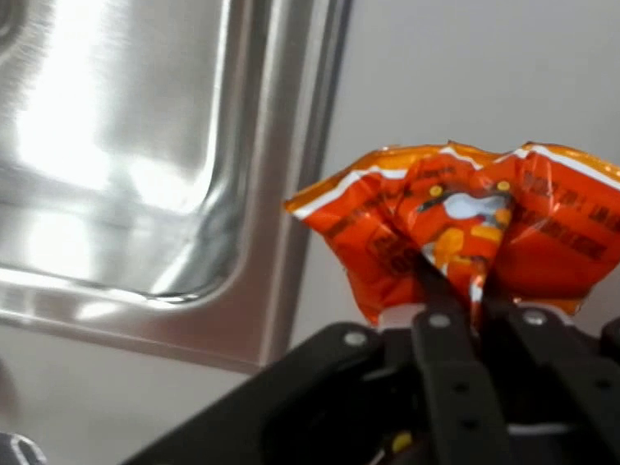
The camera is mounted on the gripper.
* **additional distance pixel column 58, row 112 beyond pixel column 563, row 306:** 21.7 cm.
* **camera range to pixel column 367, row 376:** 11.7 cm.
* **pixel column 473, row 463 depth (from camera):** 7.8 cm.
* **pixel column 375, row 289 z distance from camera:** 16.1 cm.
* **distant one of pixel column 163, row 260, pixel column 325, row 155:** Pixel column 163, row 260.
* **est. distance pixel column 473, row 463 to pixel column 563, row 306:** 9.2 cm.
